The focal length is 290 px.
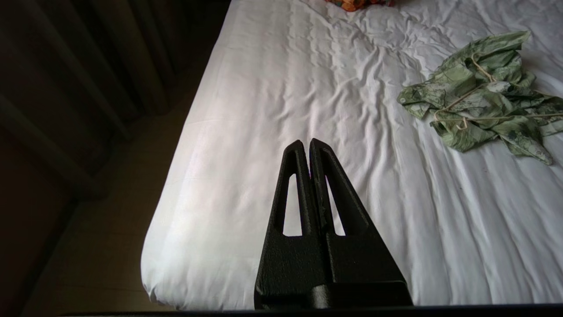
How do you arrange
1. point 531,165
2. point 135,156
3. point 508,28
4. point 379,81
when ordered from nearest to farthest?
point 531,165
point 379,81
point 508,28
point 135,156

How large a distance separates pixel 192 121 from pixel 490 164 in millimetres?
656

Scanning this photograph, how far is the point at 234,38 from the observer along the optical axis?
2.799ft

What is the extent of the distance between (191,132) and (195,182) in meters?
0.132

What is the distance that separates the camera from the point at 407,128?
65.5 cm

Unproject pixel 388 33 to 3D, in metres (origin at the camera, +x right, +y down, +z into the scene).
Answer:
(0.331, -0.385, 0.877)

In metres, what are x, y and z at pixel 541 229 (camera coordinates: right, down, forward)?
(0.472, 0.128, 0.508)

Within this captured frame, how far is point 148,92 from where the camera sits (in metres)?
1.255

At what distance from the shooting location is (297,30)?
0.877 m

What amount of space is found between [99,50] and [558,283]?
4.411 feet

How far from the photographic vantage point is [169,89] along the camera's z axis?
1472mm

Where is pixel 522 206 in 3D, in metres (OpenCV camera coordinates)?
(0.459, 0.091, 0.533)

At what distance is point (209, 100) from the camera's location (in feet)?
2.291

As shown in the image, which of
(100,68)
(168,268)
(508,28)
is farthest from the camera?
(100,68)

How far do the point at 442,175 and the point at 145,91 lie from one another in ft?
3.919

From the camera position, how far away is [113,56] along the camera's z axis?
1.092m

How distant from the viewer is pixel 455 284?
46.2 centimetres

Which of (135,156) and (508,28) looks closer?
(508,28)

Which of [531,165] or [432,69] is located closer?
[531,165]

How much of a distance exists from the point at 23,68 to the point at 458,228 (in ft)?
3.488

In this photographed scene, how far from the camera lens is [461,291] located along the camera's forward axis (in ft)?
1.497

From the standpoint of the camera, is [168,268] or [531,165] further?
[531,165]

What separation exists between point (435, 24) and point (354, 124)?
1.732 ft
